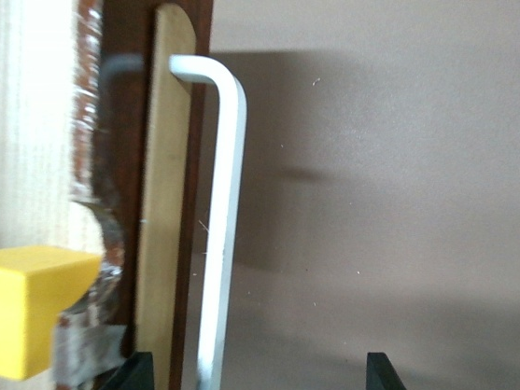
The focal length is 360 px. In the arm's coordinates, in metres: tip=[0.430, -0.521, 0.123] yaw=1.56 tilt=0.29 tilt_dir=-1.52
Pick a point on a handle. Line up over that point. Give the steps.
Handle: pixel (223, 233)
Going straight down, the gripper lands at: (317, 288)
Error right in the image ≈ -0.011 m
Error up in the image ≈ 0.062 m
Image right, in the arm's axes = (cos(yaw), sin(yaw)) = (cos(1.56), sin(1.56)) = (0.011, 1.000)
Image up, in the arm's axes = (-sin(yaw), cos(yaw)) = (-1.000, 0.011)
Move = error right * image right + error up * image up = -0.011 * (0.011, 1.000) + 0.062 * (-1.000, 0.011) = (-0.062, -0.010) m
Target = tip + move = (0.430, -0.521) + (-0.062, -0.010) = (0.368, -0.531) m
Distance to move = sqrt((-0.062)^2 + (-0.010)^2) = 0.063 m
Already lined up (within 0.02 m)? 0.063 >= 0.02, so no
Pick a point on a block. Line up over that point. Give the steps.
Block: pixel (25, 312)
Going straight down, the gripper lands at: (317, 288)
Error right in the image ≈ -0.094 m
Error up in the image ≈ 0.030 m, ignoring height (the point only appears below the landing spot because of the viewpoint)
Image right, in the arm's axes = (cos(yaw), sin(yaw)) = (cos(1.56), sin(1.56)) = (0.011, 1.000)
Image up, in the arm's axes = (-sin(yaw), cos(yaw)) = (-1.000, 0.011)
Move = error right * image right + error up * image up = -0.094 * (0.011, 1.000) + 0.030 * (-1.000, 0.011) = (-0.031, -0.094) m
Target = tip + move = (0.430, -0.521) + (-0.031, -0.094) = (0.399, -0.615) m
Distance to move = sqrt((-0.031)^2 + (-0.094)^2) = 0.099 m
Already lined up (within 0.02 m)? 0.099 >= 0.02, so no
